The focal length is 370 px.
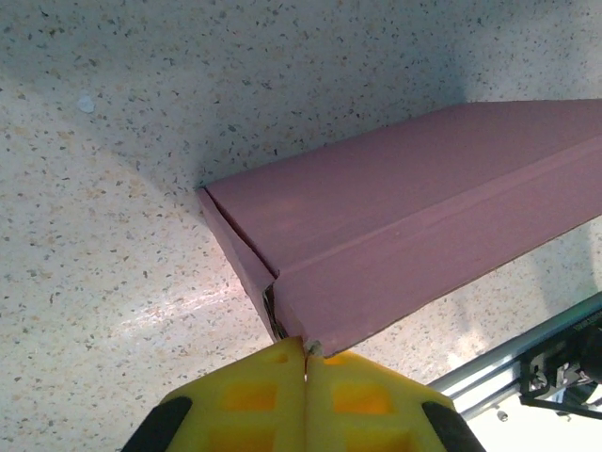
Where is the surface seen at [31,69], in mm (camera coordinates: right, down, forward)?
(-124, -72, 167)

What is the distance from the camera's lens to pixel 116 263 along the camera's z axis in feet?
0.664

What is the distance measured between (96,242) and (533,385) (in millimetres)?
439

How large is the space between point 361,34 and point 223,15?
0.084 metres

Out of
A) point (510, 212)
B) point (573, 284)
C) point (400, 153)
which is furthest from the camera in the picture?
point (573, 284)

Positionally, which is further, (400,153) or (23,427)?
(23,427)

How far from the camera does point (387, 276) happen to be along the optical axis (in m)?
0.102

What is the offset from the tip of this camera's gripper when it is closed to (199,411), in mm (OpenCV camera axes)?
(-18, -4, -33)

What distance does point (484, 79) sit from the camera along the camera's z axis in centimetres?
26.7

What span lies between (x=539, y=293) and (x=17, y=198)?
42.7 cm

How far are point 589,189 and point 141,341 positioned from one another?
0.233 metres

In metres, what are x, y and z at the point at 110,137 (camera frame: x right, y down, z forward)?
(-0.097, -0.045, 0.186)

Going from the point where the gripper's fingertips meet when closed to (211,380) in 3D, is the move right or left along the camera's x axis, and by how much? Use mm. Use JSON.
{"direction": "left", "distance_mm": 18}

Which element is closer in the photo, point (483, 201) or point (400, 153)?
point (483, 201)

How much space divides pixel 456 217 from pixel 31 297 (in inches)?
8.25

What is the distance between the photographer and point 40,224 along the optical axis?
18.4cm

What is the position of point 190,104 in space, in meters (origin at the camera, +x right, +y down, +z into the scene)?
(-0.059, -0.065, 0.196)

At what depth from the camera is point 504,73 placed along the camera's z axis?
273 mm

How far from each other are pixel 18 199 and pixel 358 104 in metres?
0.195

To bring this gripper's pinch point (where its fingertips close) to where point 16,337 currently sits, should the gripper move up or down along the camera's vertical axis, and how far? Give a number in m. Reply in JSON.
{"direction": "down", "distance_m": 0.025}

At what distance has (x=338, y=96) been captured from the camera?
0.745 ft

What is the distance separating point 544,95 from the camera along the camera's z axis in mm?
294

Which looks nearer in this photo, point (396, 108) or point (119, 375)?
point (119, 375)

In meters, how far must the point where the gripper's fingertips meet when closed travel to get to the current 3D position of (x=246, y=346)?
0.167

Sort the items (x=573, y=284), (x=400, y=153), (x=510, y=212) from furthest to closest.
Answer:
1. (x=573, y=284)
2. (x=400, y=153)
3. (x=510, y=212)

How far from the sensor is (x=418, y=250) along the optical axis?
10.9 cm

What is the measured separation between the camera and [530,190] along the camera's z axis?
12.6cm
